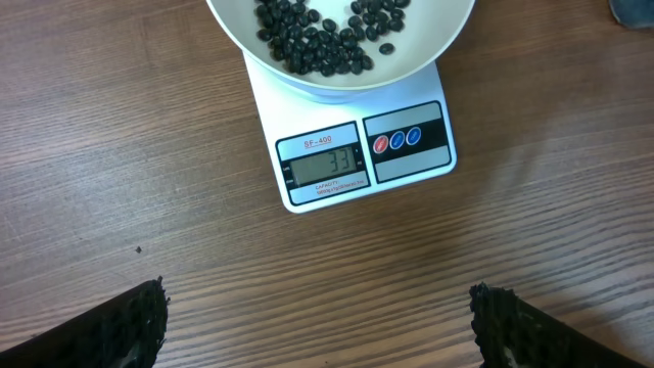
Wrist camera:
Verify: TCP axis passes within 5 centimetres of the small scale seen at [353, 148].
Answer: Yes.
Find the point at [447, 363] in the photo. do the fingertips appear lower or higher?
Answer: Higher.
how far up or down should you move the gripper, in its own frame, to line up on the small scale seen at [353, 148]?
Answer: Down: 2.1 centimetres.
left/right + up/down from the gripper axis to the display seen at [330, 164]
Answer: Right: 0.2 centimetres, down: 3.2 centimetres.
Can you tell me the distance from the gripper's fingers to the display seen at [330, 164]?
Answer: Approx. 18.3 centimetres.
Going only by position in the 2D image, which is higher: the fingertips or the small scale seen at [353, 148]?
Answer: The small scale seen at [353, 148].
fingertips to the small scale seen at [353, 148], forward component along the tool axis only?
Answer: Approx. 18.6 centimetres.
